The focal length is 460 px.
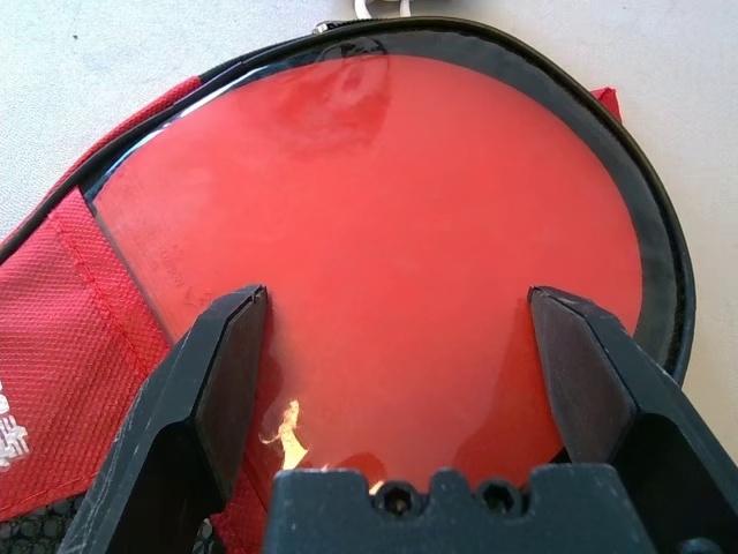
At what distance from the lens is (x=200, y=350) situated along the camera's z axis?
0.087 metres

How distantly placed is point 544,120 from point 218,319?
0.132 m

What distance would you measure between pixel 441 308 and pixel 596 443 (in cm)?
5.1

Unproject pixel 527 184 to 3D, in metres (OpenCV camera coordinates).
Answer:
(0.054, -0.030, 0.147)

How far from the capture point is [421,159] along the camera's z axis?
0.142 metres

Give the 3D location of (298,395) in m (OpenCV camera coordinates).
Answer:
(-0.016, 0.029, 0.112)

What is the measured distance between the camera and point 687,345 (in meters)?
0.126

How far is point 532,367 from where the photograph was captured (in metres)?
0.122

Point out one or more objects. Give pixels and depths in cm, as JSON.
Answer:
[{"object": "ping-pong paddle", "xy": [381, 231], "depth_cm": 13.0}]

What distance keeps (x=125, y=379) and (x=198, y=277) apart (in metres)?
0.030

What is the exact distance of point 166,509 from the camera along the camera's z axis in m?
0.070

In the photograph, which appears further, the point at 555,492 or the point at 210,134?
the point at 210,134

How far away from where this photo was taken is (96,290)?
0.363ft

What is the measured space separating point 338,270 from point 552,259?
2.59 inches

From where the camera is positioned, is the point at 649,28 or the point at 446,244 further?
the point at 649,28

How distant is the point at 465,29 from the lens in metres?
0.165

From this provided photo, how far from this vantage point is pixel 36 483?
0.095 meters

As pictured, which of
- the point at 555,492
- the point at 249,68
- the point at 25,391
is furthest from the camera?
the point at 249,68
